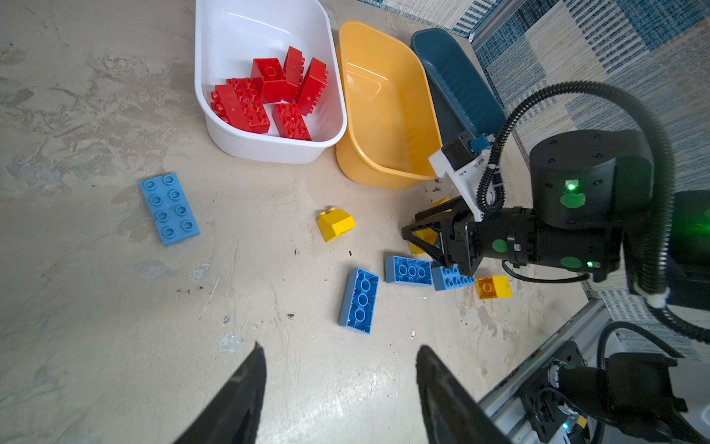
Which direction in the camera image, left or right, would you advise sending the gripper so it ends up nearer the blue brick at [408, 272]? right
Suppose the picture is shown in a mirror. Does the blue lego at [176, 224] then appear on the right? yes
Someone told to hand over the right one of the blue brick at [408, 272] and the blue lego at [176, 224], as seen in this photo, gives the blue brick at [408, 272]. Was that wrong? no
